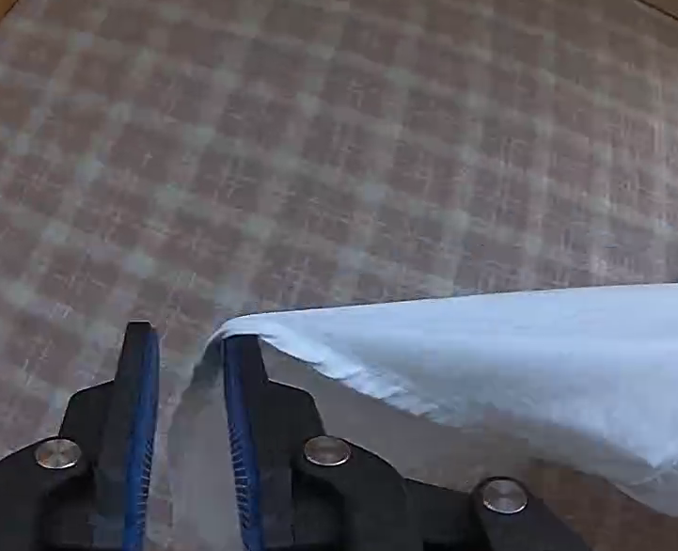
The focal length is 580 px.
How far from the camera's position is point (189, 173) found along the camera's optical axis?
28.3 centimetres

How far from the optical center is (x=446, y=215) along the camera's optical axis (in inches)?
11.81

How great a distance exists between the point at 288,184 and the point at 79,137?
0.115 meters

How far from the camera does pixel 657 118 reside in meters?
0.352

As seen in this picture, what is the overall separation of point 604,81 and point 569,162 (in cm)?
8.1

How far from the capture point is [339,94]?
1.027ft

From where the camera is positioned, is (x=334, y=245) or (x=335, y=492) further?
(x=334, y=245)

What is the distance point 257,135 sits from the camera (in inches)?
11.66

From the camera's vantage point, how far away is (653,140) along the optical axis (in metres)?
0.344

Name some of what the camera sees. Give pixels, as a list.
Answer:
- white shirt (622, 379)

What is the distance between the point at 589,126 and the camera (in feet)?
1.105

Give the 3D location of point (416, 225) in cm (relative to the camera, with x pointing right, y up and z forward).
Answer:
(4.0, 2.5, 29.5)

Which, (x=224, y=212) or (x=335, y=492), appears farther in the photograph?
(x=224, y=212)

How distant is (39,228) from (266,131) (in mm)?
129

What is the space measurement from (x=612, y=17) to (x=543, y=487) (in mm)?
329

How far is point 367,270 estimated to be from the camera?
0.283 metres

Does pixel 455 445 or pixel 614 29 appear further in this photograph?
pixel 614 29

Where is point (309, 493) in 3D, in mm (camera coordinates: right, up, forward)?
(-3, -33, 83)
